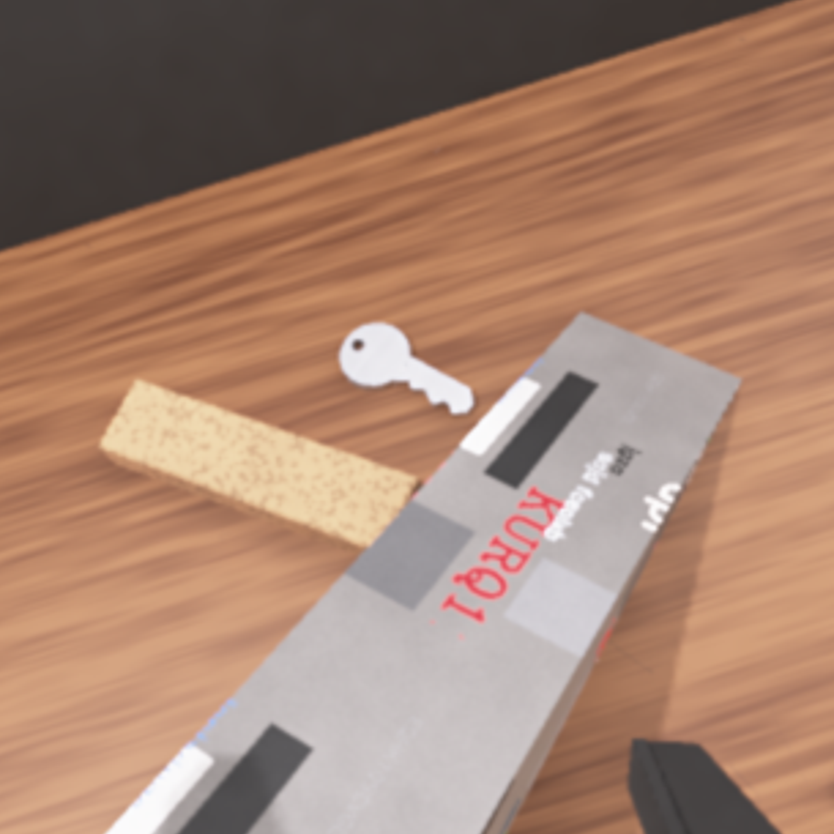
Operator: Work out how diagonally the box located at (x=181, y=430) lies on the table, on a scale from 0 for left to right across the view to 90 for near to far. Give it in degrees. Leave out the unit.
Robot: 23
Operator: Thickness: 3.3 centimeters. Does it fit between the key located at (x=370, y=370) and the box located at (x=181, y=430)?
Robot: No.
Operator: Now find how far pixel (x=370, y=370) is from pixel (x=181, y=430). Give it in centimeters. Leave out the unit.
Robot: 5.2
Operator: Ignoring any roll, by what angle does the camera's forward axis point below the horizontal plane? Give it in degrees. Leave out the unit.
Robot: 63
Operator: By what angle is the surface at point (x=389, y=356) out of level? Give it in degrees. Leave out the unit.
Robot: 1
